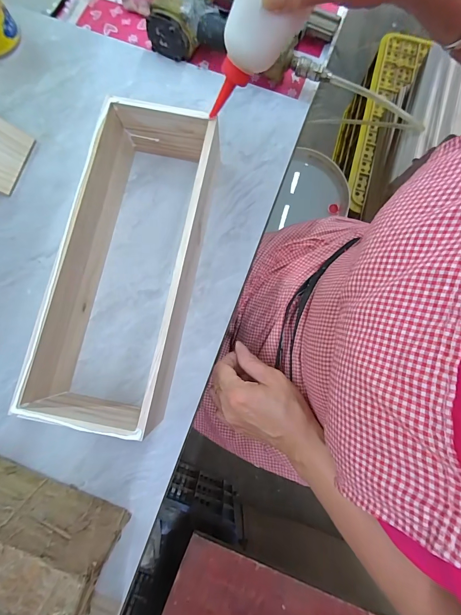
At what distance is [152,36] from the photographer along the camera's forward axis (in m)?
0.409

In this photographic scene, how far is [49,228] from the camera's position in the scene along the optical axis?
0.405 m

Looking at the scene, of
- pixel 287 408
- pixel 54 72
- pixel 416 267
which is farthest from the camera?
pixel 54 72

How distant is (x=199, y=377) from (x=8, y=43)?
0.531 metres

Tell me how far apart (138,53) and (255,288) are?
1.256 ft

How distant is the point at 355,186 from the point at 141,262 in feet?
2.229

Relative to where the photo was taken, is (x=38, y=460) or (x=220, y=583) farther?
(x=220, y=583)

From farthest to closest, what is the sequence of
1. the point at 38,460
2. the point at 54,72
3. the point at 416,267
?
1. the point at 54,72
2. the point at 38,460
3. the point at 416,267

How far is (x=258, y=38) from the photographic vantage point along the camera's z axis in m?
0.245

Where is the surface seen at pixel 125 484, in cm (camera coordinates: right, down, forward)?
(-12.0, 20.1, 36.6)

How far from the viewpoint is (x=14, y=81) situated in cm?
43.1

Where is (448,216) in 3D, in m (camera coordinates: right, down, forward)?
(0.126, -0.053, 0.175)

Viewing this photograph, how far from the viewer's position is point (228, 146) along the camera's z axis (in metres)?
0.418

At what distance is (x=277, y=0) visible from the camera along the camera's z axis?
0.223 meters

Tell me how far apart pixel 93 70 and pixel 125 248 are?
272 millimetres

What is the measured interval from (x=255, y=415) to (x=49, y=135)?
0.451 m

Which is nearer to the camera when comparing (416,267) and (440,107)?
(416,267)

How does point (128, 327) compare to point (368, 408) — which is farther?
point (128, 327)

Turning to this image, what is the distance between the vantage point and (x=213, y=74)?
427 mm

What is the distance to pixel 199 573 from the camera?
0.578 metres

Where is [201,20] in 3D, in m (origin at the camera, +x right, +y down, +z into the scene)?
(-0.040, -0.390, 0.399)

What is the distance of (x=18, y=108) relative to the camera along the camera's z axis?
0.421m

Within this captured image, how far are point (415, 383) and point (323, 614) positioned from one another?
64.4 cm
